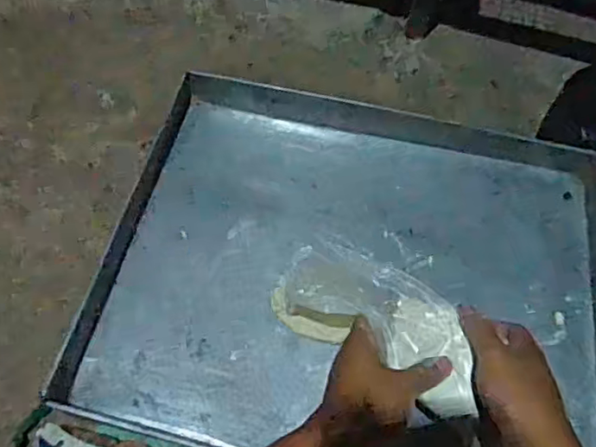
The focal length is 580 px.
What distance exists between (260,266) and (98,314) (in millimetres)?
175

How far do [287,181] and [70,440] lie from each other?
0.36 meters

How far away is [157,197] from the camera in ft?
2.17

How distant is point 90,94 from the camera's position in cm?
75.6

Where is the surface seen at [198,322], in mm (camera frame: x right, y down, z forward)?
(-104, 102, 602)

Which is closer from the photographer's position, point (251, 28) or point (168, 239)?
point (168, 239)

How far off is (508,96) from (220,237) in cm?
42.9

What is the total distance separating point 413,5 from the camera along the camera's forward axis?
0.86 meters

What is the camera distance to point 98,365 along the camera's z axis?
565 millimetres

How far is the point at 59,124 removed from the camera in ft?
2.39

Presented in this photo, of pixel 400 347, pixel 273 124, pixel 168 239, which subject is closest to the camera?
pixel 400 347

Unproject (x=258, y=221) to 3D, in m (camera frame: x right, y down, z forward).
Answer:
(-0.046, -0.003, 0.666)

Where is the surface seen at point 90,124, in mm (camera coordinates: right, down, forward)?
(-269, -129, 730)

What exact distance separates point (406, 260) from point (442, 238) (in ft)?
0.17

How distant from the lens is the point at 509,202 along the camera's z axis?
696mm

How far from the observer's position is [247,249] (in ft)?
2.11

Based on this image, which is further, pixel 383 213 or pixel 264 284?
pixel 383 213

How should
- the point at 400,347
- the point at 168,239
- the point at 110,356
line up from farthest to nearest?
the point at 168,239
the point at 110,356
the point at 400,347

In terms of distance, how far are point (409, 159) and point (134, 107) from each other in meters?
0.36

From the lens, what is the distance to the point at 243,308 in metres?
0.61

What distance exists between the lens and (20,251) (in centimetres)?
61.8

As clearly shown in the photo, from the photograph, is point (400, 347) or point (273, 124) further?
point (273, 124)

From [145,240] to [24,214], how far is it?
0.14 metres
